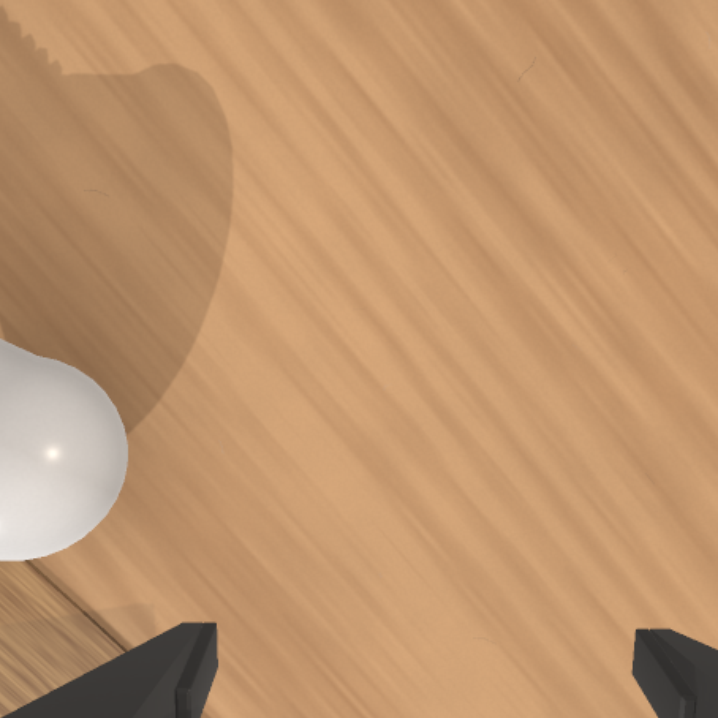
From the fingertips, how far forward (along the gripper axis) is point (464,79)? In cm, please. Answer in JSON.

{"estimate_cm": 7.2}

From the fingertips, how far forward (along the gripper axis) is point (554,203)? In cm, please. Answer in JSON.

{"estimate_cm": 7.1}

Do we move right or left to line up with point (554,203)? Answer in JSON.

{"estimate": "right"}

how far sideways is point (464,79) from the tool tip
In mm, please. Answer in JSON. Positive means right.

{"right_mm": 13}

